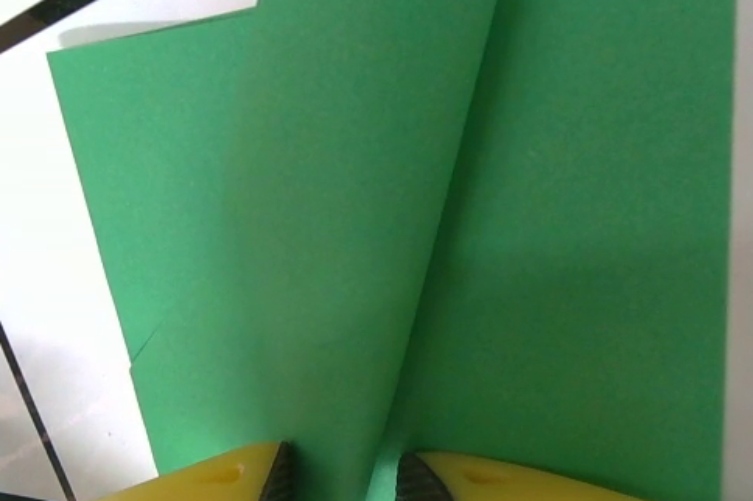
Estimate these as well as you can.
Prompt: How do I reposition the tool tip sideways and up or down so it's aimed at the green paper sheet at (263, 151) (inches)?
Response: Left by 0 in, then up by 2 in.

